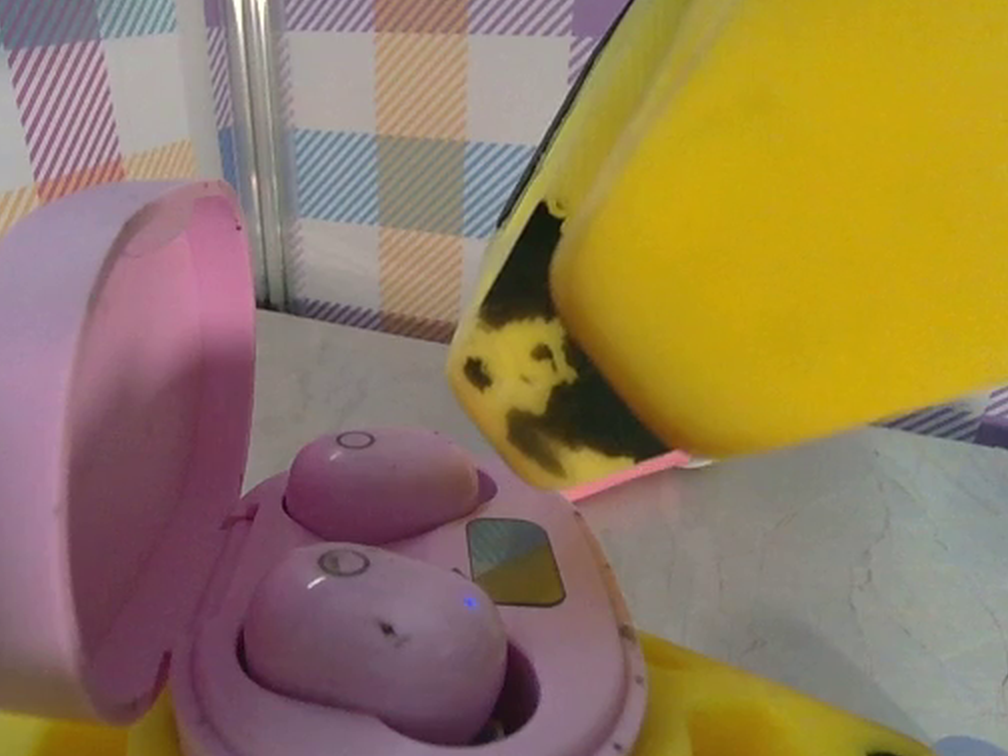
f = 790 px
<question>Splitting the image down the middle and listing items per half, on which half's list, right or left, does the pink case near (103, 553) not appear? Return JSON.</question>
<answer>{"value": "right"}</answer>
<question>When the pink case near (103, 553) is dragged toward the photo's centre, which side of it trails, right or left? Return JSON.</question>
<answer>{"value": "left"}</answer>
